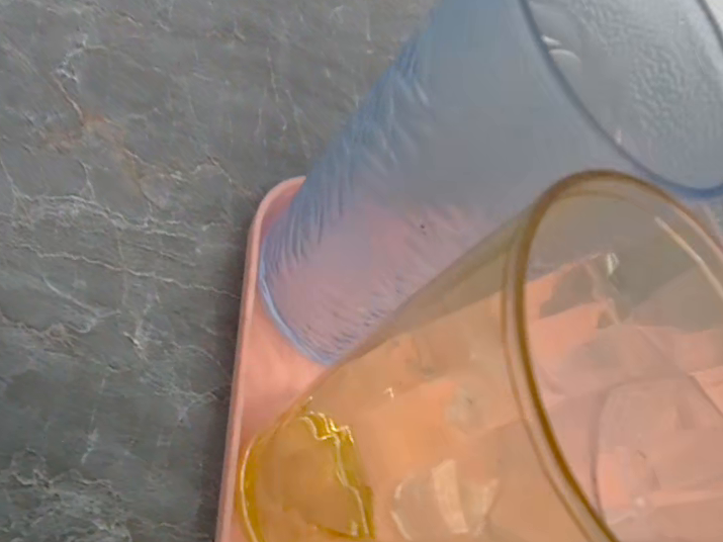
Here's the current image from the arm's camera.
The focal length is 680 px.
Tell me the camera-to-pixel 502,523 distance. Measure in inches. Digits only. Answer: 5.1
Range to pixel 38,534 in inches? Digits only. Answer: 7.3
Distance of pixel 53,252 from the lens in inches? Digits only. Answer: 8.9
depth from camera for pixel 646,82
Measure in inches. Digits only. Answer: 8.8
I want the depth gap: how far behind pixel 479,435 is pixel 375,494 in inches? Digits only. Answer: 1.3
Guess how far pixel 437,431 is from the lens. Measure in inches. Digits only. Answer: 5.5
